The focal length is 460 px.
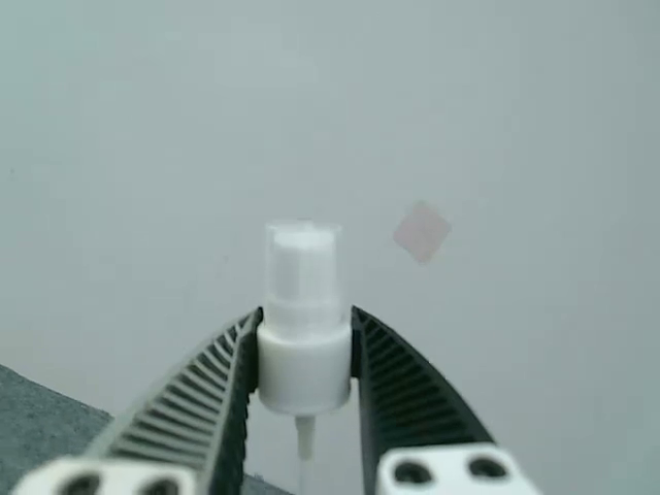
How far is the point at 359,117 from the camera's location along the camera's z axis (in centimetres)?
52.3

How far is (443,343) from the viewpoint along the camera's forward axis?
58.5 centimetres

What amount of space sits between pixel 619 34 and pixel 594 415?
49.3 centimetres

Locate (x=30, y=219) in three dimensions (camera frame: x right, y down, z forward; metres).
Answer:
(-0.306, -0.034, 0.478)

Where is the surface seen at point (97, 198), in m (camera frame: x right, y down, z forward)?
(-0.240, -0.056, 0.483)

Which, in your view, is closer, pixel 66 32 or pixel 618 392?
pixel 66 32

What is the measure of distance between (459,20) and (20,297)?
1.870 feet

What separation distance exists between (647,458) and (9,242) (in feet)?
2.836

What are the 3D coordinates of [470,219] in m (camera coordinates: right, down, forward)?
(0.173, -0.040, 0.567)

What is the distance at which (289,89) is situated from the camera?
50.4 centimetres

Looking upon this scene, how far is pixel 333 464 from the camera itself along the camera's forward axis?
0.588 metres

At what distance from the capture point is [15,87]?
1.503ft

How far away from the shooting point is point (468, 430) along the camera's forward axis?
0.281ft

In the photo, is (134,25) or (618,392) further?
(618,392)

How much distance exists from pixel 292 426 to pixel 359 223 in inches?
10.33

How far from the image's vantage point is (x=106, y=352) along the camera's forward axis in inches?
20.48

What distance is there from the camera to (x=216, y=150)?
19.66 inches

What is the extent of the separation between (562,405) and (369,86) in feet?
1.599

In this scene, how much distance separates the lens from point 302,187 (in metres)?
0.526

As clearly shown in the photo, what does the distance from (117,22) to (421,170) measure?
35.5cm
